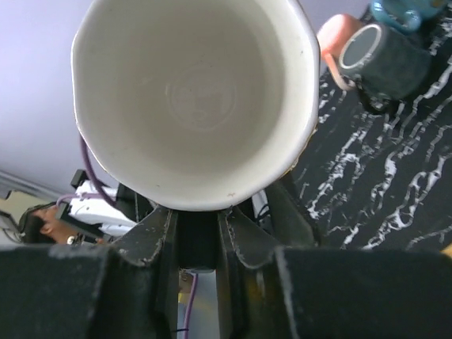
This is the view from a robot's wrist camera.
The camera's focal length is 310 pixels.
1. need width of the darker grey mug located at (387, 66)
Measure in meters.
Around 0.094 meters.
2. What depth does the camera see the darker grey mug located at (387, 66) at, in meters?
Around 0.418 meters.
